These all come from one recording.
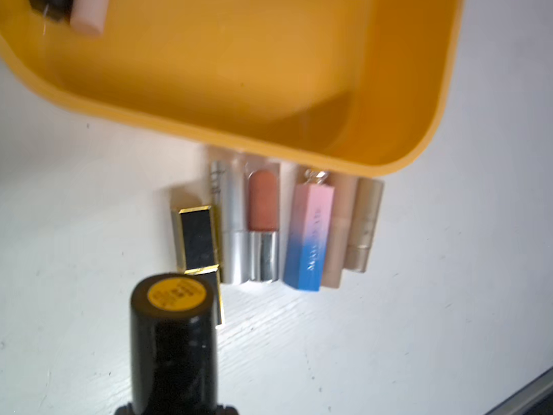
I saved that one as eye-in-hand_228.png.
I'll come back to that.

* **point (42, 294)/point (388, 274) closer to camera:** Point (42, 294).
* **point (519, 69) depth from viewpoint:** 36.2 cm.
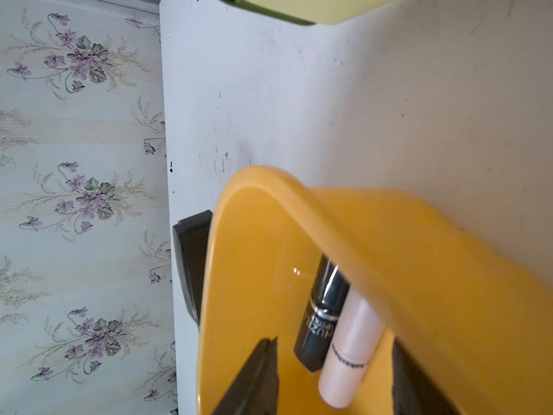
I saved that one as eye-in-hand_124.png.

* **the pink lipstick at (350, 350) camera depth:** 13.3 cm.
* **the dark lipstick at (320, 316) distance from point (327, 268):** 2.2 cm.
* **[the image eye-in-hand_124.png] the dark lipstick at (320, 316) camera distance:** 14.5 cm.
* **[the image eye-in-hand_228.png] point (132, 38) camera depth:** 20.0 cm.
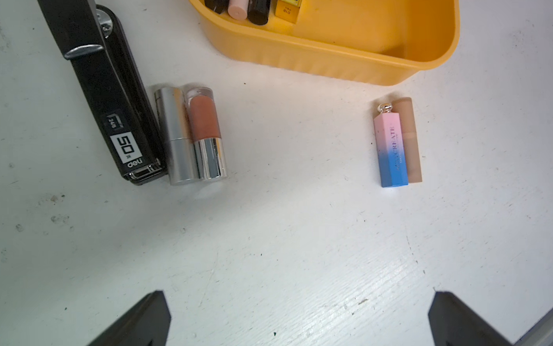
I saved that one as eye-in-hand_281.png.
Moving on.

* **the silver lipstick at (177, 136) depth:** 22.2 cm.
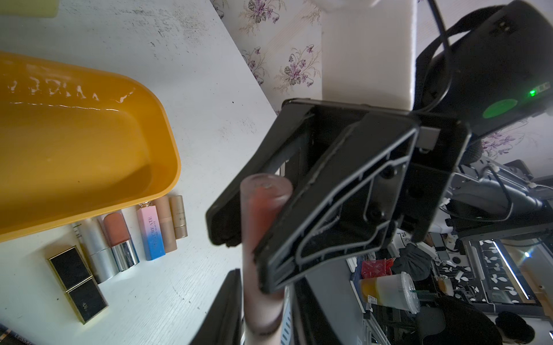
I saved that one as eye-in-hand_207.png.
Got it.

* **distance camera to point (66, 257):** 20.7 cm.
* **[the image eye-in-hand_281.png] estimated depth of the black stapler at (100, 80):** 19.5 cm.
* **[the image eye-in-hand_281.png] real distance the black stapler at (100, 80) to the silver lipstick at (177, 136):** 6.0 cm.
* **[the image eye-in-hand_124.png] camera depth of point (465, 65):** 9.0 cm.
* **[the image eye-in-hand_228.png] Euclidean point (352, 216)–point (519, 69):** 21.2 cm.
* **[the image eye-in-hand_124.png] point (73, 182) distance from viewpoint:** 57.2 cm.
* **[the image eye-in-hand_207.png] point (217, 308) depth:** 6.9 cm.
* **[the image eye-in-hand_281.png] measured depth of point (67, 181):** 22.8 cm.
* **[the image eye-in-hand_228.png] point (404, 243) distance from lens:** 31.2 cm.
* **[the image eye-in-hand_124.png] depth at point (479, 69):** 8.6 cm.
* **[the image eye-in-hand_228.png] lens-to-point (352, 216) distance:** 26.7 cm.
